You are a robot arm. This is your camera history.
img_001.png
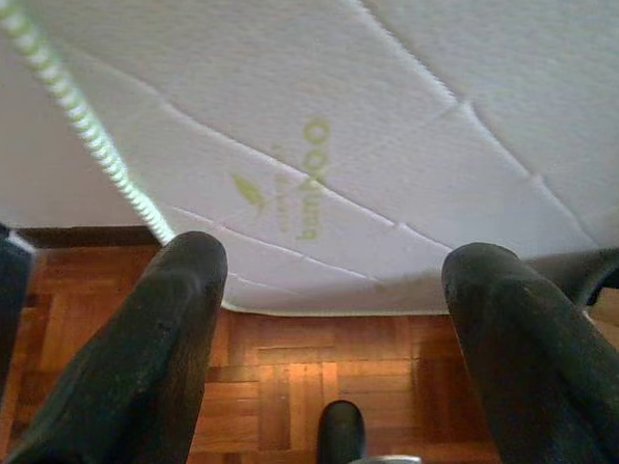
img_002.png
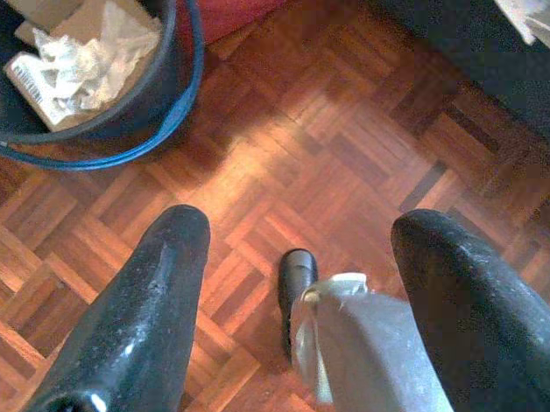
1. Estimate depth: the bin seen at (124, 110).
About 38.9 centimetres.
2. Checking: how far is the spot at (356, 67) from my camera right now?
About 67.3 centimetres.
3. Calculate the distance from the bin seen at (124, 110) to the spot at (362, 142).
About 42.7 centimetres.
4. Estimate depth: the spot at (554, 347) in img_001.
About 6.4 centimetres.
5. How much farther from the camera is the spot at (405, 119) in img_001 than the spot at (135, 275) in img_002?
15.5 centimetres.
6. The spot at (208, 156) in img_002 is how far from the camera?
About 65.1 centimetres.
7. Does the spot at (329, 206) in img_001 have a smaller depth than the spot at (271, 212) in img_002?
Yes.
